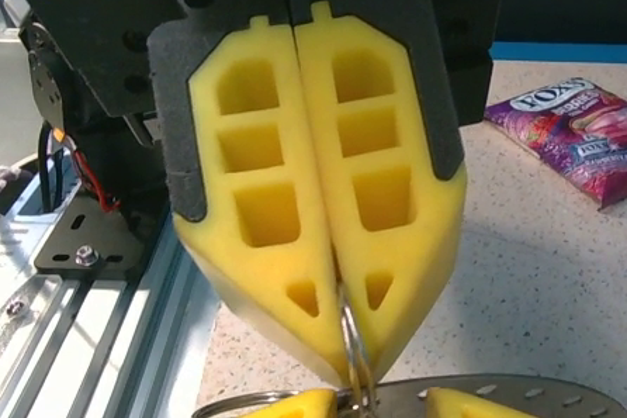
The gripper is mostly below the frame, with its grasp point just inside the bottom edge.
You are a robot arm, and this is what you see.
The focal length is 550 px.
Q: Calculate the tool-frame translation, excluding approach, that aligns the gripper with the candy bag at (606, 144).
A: Go 186 mm to the right and 75 mm down.
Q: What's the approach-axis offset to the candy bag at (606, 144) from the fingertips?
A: Looks like 357 mm.
